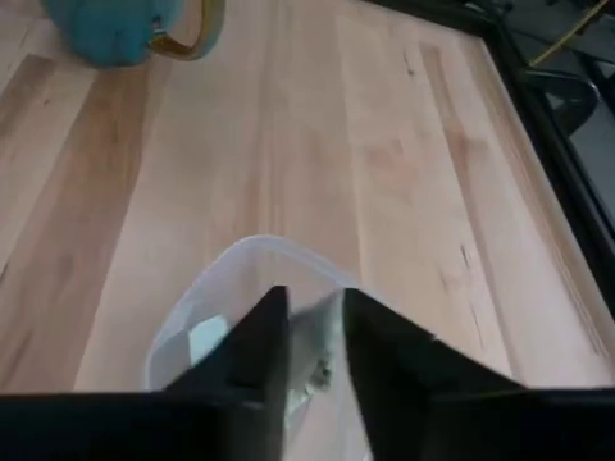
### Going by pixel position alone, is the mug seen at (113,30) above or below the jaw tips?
In the shot, the mug seen at (113,30) is above the jaw tips.

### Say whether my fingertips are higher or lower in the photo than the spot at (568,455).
In the photo, the fingertips appear higher than the spot at (568,455).

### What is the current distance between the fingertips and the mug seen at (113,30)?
It measures 22.6 centimeters.

